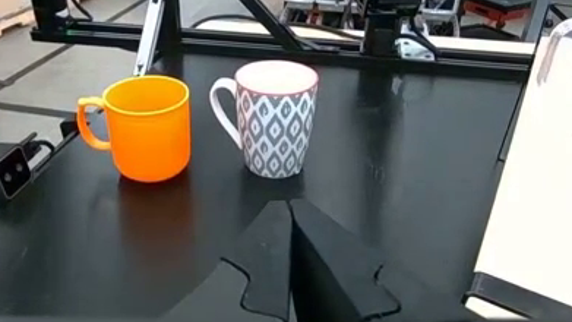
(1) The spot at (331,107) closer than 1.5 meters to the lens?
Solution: Yes.
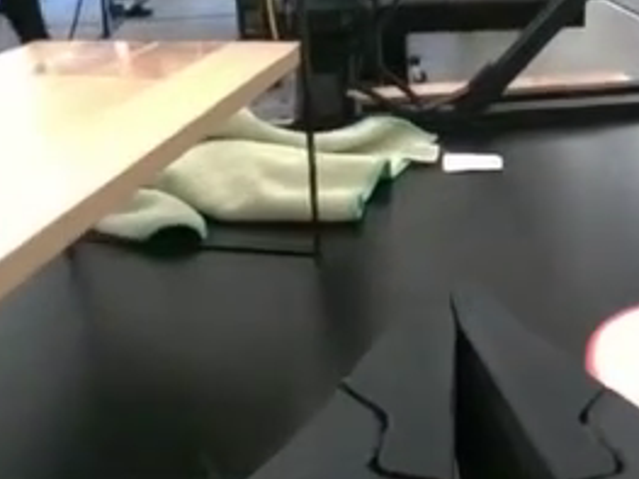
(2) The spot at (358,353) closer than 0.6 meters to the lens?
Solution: Yes.
